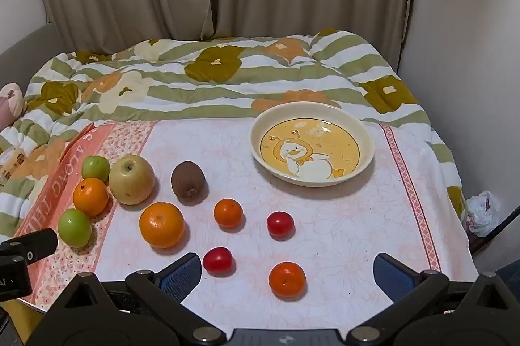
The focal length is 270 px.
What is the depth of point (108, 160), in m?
0.379
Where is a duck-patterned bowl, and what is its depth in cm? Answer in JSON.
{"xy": [366, 157], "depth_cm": 39.8}
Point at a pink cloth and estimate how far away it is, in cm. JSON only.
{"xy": [335, 222], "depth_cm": 35.5}
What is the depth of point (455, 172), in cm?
63.2
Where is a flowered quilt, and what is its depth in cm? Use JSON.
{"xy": [216, 74], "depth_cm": 95.1}
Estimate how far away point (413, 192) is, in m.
0.392
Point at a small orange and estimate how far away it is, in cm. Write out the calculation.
Pixel: (286, 280)
Opposite edges: (268, 281), (306, 281)
Size in the image = 306 − 268 = 38 px
Actual size ≈ 4.1 cm
Distance = focal length × actual size ÷ size in the image = 270 × 4.1 ÷ 38 = 29.1 cm
